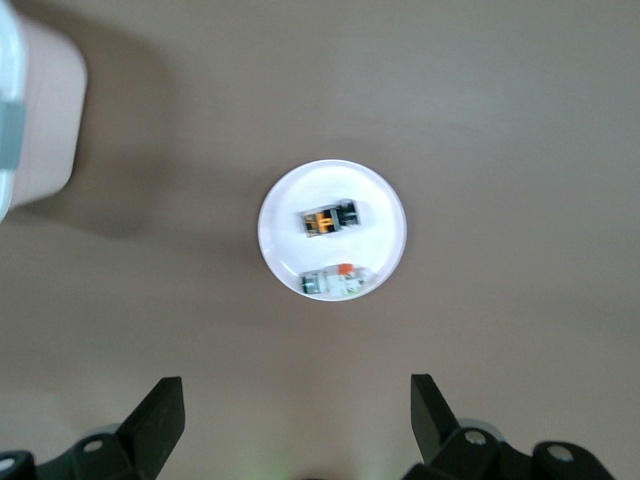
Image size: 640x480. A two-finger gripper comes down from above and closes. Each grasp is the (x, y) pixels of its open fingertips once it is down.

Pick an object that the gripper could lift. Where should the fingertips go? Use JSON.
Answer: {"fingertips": [[331, 258], [350, 302]]}

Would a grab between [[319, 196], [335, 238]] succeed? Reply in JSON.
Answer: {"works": true}

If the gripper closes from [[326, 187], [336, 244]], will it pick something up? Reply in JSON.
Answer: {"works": true}

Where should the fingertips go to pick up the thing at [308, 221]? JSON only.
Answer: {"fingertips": [[326, 197], [336, 234]]}

